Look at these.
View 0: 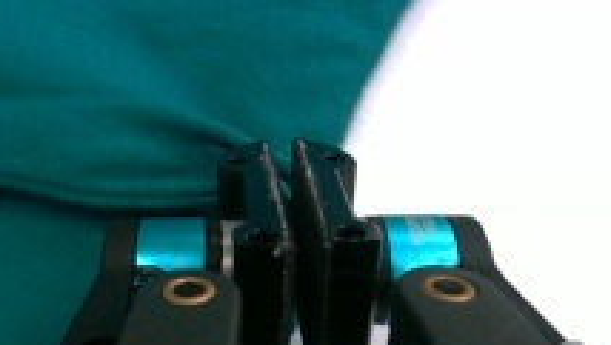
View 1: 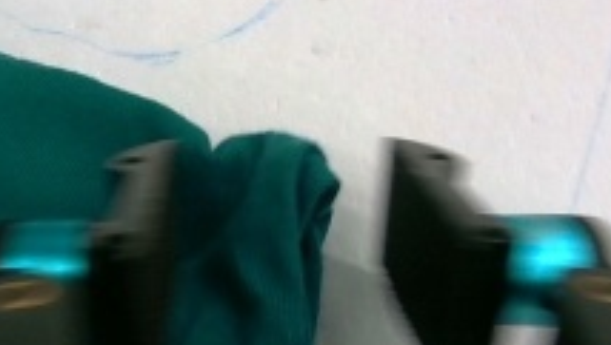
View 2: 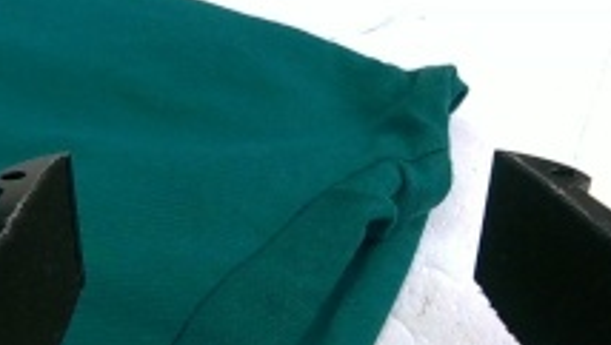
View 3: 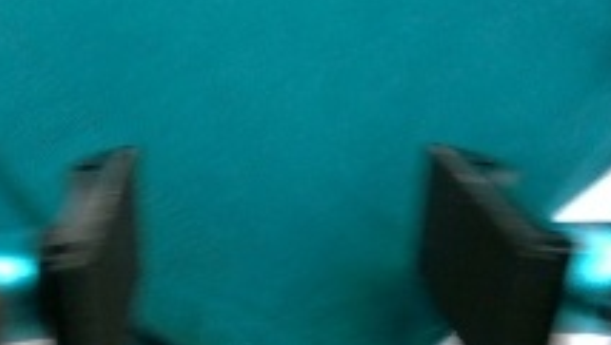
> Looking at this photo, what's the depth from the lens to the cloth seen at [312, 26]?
16.0 cm.
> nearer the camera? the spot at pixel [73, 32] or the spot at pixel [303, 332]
The spot at pixel [303, 332].
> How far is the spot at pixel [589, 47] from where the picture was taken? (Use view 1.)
14.7 cm.
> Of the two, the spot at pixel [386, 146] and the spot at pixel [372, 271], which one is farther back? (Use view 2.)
The spot at pixel [386, 146].
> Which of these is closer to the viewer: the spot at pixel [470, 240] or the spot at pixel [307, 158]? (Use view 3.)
The spot at pixel [470, 240].
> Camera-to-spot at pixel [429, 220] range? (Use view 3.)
10.0 cm.
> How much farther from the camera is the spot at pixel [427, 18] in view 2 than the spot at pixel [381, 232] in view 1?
13.2 cm.
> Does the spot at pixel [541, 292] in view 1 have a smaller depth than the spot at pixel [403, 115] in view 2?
Yes.
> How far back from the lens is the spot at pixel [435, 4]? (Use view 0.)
16.7 cm.
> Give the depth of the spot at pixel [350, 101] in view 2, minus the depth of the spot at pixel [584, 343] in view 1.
13.1 cm.
